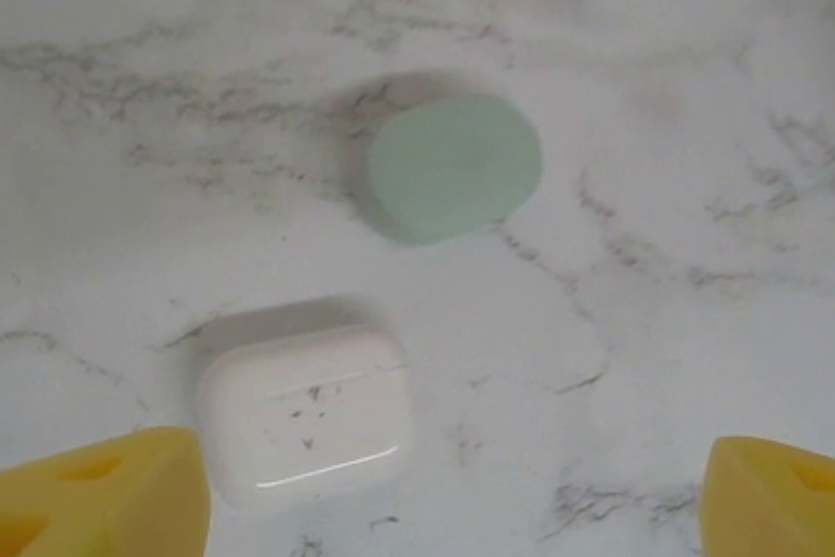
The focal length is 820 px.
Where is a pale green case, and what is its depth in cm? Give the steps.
Location: (455, 165)
Edges: (356, 197), (536, 137)
Apparent size = √((536 − 356)² + (197 − 137)²) = 190 px
True size ≈ 6.0 cm
Depth = focal length × true size / apparent size = 820 × 6.0 / 190 = 25.9 cm
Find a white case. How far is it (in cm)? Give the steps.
Location: (304, 404)
Edges: (288, 334), (323, 495)
Apparent size = √((323 − 288)² + (495 − 334)²) = 165 px
True size ≈ 4.4 cm
Depth = focal length × true size / apparent size = 820 × 4.4 / 165 = 21.9 cm
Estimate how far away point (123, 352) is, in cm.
22.3
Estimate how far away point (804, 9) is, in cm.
36.1
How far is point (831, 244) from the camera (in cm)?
33.3
